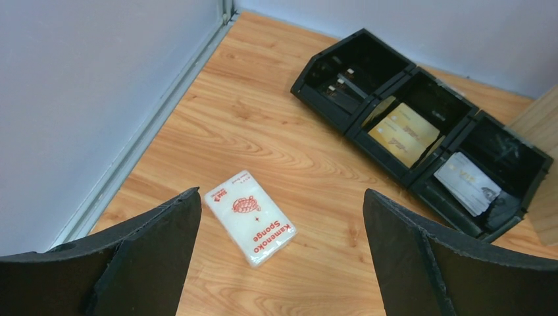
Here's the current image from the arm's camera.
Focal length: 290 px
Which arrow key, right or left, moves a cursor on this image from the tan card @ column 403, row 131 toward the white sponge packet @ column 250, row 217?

left

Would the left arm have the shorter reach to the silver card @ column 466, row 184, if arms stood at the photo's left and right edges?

no

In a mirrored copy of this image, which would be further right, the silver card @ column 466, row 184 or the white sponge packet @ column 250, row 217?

the white sponge packet

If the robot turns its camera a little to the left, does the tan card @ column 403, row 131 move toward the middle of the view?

no

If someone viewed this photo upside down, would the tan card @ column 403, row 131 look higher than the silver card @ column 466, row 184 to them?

no

